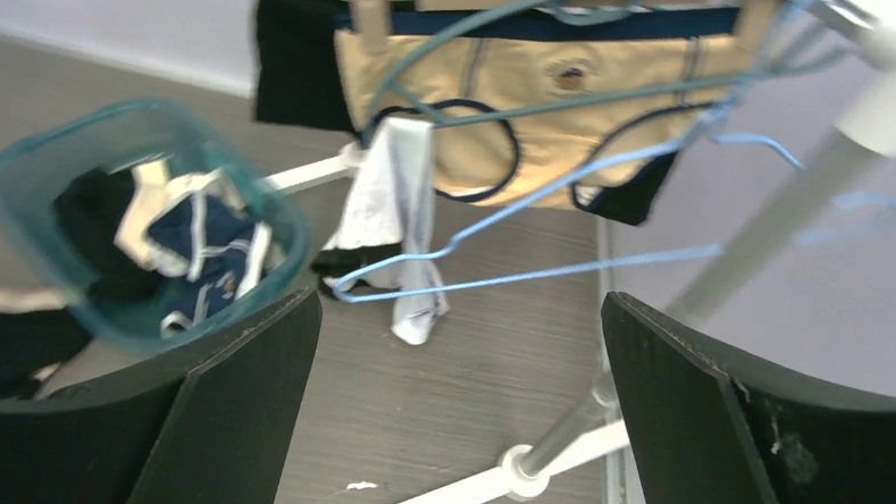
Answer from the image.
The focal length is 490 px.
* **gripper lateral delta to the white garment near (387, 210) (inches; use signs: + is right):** -2.8
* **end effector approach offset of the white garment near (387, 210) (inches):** 9.1
